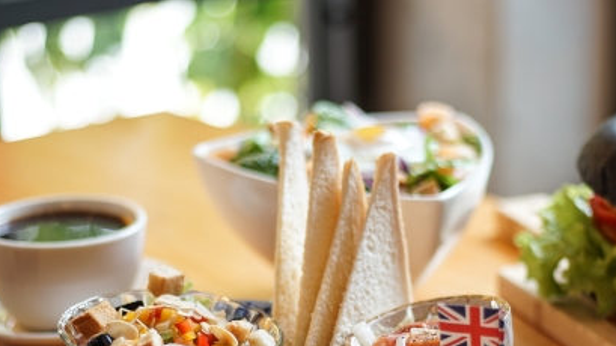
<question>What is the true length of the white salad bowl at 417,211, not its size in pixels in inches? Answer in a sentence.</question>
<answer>In real life, the white salad bowl at 417,211 is about 6.8 inches long.</answer>
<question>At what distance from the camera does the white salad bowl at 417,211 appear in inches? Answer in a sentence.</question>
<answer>From where the picture was taken, the white salad bowl at 417,211 is about 44.7 inches away.</answer>
